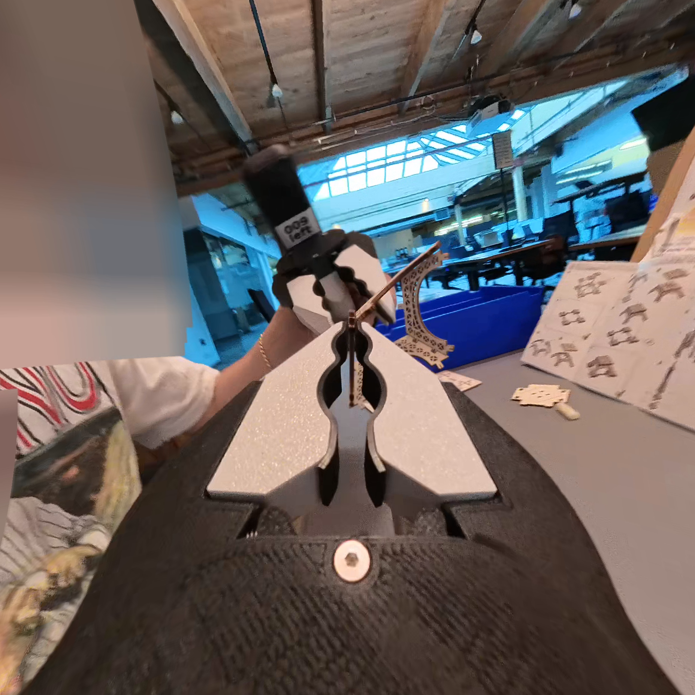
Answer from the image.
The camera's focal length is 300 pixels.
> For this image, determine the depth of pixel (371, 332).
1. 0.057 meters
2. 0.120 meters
2
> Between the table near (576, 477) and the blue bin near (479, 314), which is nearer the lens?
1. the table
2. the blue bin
1
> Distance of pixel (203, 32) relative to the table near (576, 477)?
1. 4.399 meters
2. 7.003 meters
1
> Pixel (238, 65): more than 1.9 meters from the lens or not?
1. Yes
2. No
1
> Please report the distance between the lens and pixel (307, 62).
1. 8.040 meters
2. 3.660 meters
2
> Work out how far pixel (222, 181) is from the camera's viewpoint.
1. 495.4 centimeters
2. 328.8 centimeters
1
